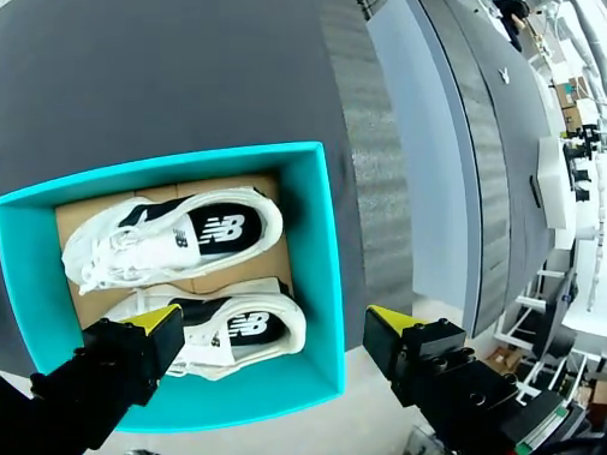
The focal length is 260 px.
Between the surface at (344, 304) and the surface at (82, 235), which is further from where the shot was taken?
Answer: The surface at (344, 304)
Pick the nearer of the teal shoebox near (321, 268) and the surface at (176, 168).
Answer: The surface at (176, 168)
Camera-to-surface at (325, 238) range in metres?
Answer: ~0.248m
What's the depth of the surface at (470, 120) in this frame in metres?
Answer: ~0.554m
